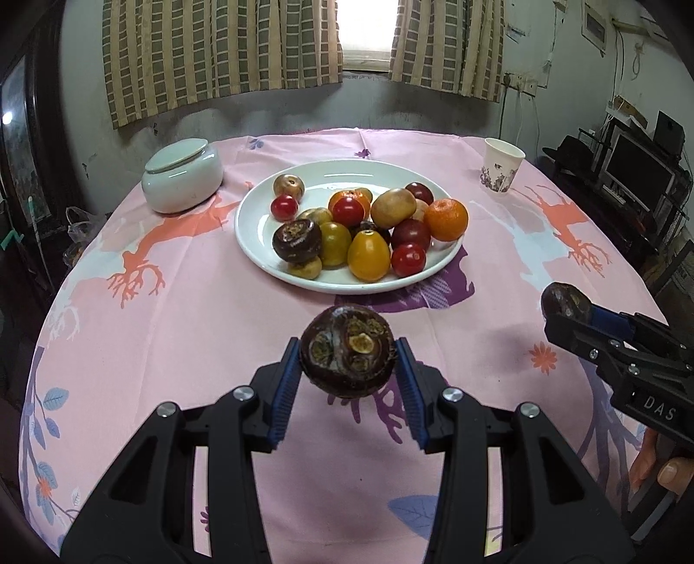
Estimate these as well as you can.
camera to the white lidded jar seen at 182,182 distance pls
About 30.6 cm.
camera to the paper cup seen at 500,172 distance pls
About 34.7 cm.
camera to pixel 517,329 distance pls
About 21.3 cm.
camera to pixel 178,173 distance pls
About 29.8 cm.
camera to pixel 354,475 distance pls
About 13.7 cm.
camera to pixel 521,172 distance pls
About 45.0 cm.
